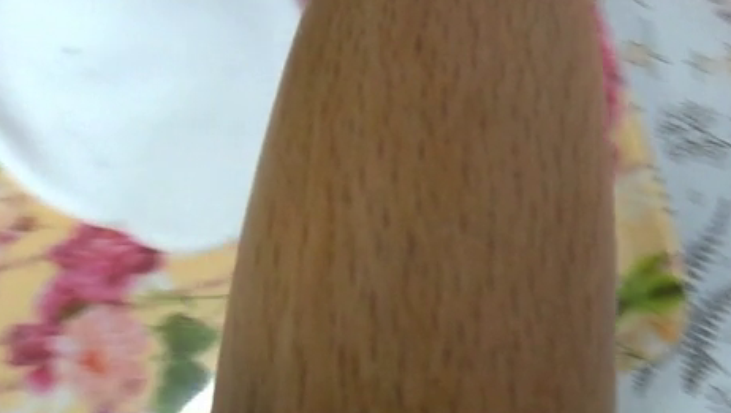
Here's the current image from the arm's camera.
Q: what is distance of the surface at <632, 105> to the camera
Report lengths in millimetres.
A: around 245 mm
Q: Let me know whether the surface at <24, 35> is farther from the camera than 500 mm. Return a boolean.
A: false
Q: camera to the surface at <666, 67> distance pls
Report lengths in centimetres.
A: around 24.7 cm
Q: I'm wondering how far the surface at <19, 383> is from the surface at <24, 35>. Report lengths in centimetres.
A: around 10.9 cm
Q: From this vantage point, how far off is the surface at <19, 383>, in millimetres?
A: around 223 mm
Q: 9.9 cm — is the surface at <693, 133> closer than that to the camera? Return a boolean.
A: false
